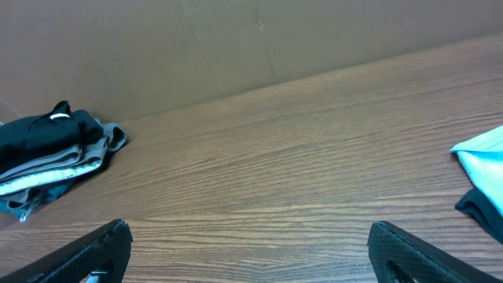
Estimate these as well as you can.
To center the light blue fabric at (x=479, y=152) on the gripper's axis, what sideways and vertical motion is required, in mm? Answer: right: 248 millimeters, down: 54 millimeters
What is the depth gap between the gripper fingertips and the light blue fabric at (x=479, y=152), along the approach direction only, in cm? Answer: 17.3 centimeters
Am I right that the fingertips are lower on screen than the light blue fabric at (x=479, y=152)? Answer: yes
